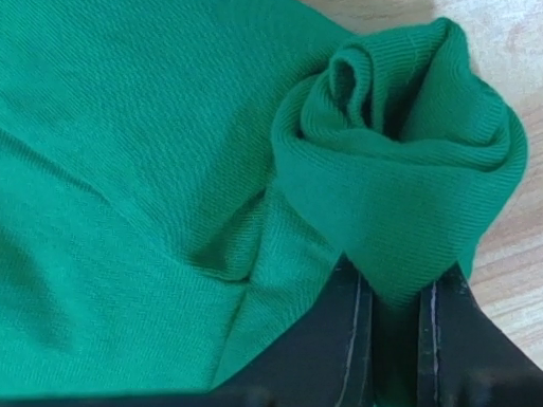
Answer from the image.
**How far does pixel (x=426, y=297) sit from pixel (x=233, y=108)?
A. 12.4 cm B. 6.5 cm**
B. 6.5 cm

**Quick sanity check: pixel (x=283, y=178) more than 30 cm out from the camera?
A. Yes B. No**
B. No

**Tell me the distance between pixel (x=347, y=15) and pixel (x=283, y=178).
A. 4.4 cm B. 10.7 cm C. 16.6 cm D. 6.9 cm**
A. 4.4 cm

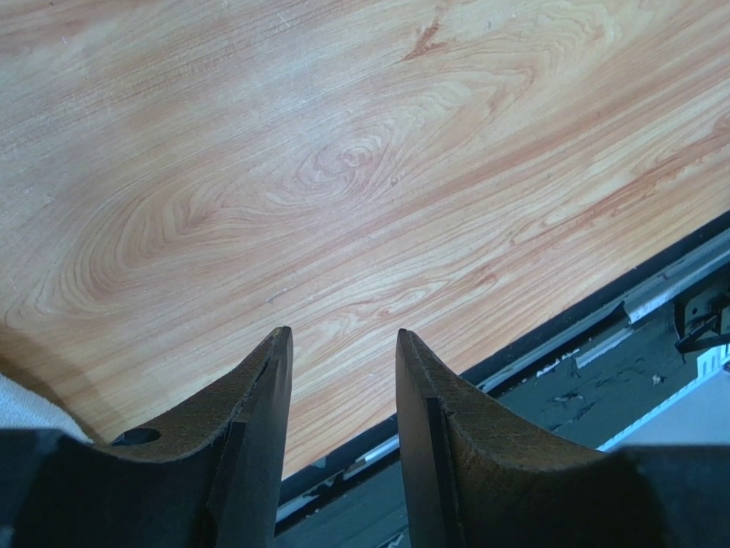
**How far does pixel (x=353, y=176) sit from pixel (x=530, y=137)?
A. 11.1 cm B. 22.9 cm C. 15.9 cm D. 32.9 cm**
A. 11.1 cm

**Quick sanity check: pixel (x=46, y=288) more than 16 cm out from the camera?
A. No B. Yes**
B. Yes

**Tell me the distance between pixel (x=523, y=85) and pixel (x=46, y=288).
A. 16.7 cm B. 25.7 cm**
B. 25.7 cm

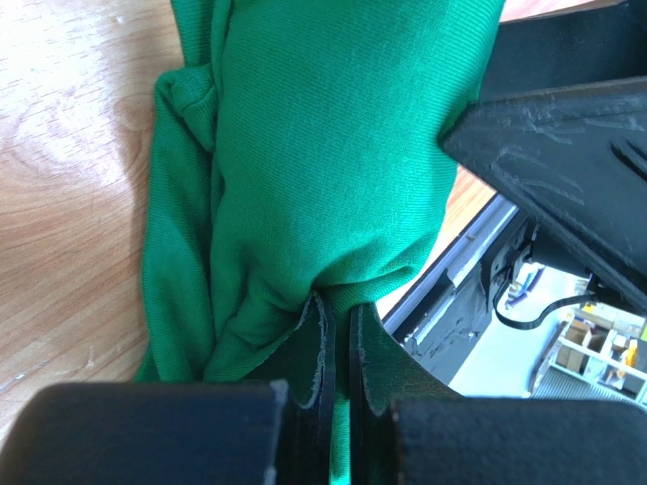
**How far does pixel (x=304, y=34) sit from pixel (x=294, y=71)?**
0.9 cm

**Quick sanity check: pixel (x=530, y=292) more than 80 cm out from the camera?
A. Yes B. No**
B. No

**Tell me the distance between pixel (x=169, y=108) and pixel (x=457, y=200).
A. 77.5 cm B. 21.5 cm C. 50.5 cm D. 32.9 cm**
B. 21.5 cm

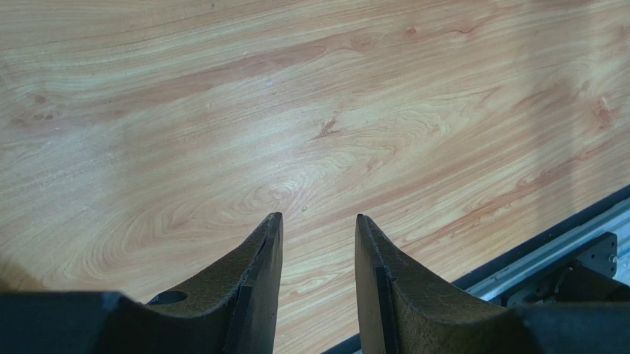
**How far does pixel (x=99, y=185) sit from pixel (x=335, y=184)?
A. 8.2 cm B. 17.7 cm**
B. 17.7 cm

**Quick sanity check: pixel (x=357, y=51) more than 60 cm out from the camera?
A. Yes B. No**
B. No

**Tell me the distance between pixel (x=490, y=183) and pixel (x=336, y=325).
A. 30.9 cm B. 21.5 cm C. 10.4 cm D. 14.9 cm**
B. 21.5 cm

